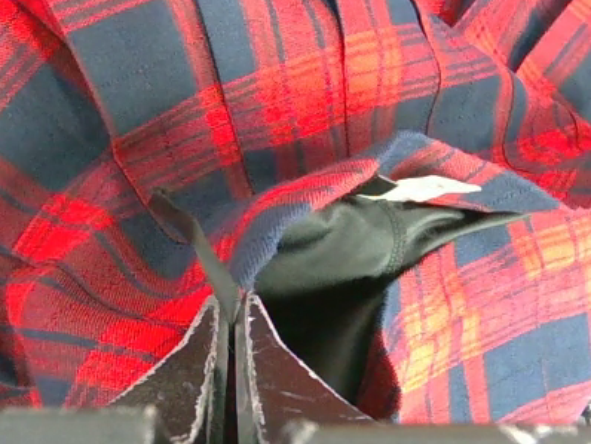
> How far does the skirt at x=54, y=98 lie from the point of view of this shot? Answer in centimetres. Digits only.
23.3
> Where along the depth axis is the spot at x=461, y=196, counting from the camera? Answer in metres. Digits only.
0.268
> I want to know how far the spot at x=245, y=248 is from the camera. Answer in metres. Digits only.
0.184
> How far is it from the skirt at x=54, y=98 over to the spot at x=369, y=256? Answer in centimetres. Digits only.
14.8
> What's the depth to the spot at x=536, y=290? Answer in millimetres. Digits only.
310
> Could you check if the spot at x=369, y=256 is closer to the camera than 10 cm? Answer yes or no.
No.
